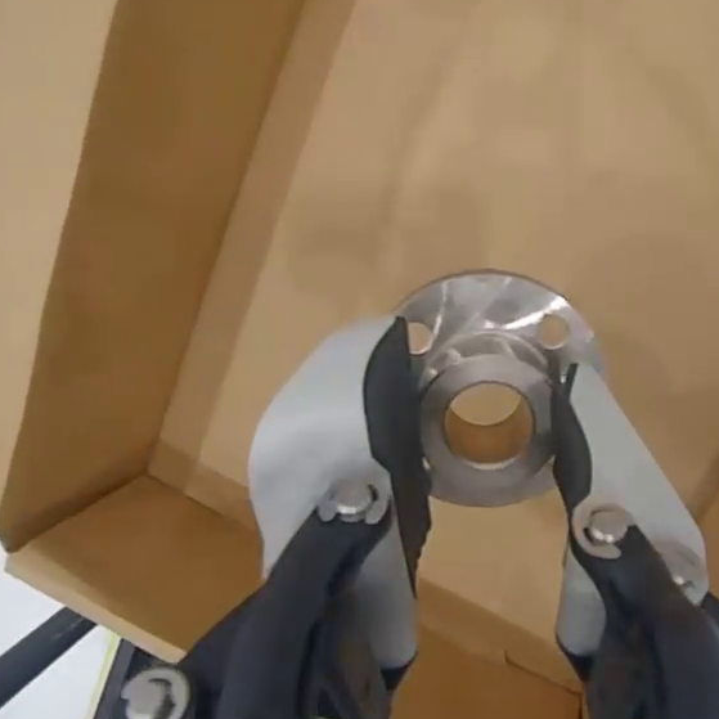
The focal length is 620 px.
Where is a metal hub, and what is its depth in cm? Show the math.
Pixel: (480, 324)
Endpoints: (487, 272), (528, 497)
Apparent size = √((528 − 487)² + (497 − 272)²) = 229 px
Physical size ≈ 5.1 cm
Depth = focal length × physical size ÷ apparent size = 620 × 5.1 ÷ 229 = 13.8 cm
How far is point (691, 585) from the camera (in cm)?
8.8
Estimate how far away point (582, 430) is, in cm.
11.2
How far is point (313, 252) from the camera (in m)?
0.21
